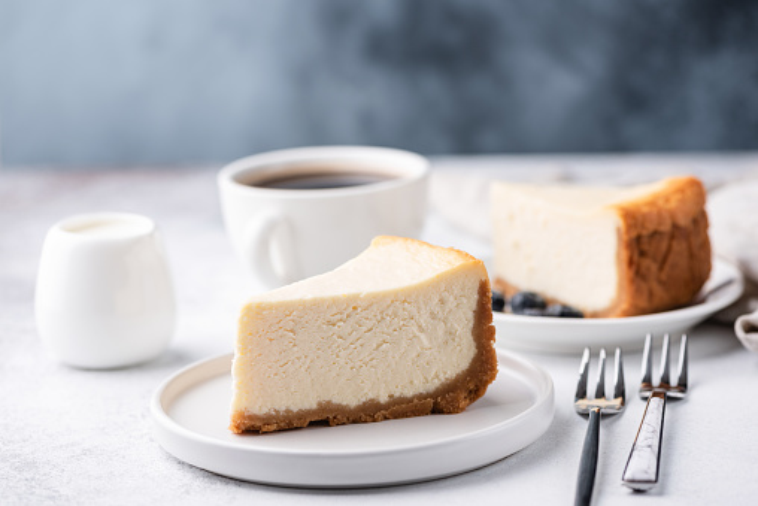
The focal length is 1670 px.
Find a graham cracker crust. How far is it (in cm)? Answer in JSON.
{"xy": [400, 405], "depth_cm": 69.7}
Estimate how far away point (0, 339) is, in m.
0.838
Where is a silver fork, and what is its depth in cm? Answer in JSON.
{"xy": [654, 417], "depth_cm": 68.1}
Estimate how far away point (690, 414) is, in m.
0.716
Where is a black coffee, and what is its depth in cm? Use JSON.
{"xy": [321, 179], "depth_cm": 94.0}
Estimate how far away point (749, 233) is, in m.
0.889
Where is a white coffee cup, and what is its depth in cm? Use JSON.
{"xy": [318, 212], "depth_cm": 85.8}
